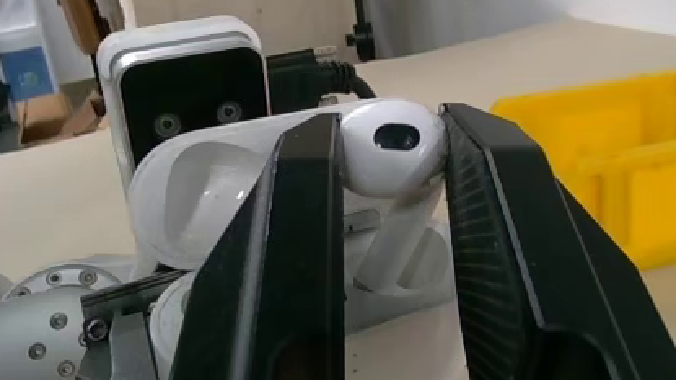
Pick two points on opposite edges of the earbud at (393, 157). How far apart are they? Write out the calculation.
Real size: about 1.5 cm
Endpoints: (391, 99), (395, 196)
Size in pixels = sqrt((395 - 391)^2 + (196 - 99)^2) = 97 px
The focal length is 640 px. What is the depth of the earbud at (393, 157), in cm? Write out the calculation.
Distance = focal length * real size / size in pixels = 640 * 1.5 / 97 = 9.9 cm
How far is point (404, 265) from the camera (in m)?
0.10
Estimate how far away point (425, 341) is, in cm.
10.8
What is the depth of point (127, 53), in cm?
18.6
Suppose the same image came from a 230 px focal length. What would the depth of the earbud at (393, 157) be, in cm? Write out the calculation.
Distance = focal length * real size / size in pixels = 230 * 1.5 / 97 = 3.6 cm
